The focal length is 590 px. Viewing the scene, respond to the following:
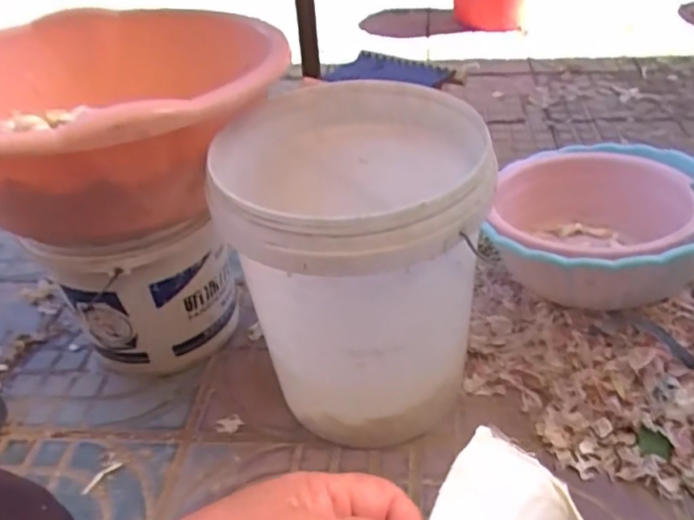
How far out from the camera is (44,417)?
90.2cm

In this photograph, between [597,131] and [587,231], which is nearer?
[587,231]

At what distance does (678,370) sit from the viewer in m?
0.703

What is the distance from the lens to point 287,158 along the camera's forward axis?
0.790 m

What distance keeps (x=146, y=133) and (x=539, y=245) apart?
0.493 meters

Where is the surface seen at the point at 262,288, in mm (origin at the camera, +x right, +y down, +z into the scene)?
(-93, 32, 662)

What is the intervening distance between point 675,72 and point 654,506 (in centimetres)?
124.2

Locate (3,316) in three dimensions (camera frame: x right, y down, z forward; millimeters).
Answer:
(-625, 103, 1122)

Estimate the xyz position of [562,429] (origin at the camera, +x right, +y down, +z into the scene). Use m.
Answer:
(0.270, 0.213, 0.717)

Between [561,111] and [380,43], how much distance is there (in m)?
1.104

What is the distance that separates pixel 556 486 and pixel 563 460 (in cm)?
51.3

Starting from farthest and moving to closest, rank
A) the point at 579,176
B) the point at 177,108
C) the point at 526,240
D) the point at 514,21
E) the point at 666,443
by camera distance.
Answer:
the point at 514,21
the point at 579,176
the point at 526,240
the point at 666,443
the point at 177,108

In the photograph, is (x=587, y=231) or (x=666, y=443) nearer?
(x=666, y=443)

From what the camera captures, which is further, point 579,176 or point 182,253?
point 579,176

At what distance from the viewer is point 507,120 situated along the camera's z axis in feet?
4.662

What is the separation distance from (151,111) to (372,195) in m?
0.355

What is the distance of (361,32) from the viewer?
223.1 cm

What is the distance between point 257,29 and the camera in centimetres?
85.5

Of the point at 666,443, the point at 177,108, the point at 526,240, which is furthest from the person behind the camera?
the point at 526,240

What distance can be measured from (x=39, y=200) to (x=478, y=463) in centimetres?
64.2

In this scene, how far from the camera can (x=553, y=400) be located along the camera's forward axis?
2.469 feet

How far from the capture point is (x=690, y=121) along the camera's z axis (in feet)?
4.213

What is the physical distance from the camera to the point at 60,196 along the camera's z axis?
0.693 metres
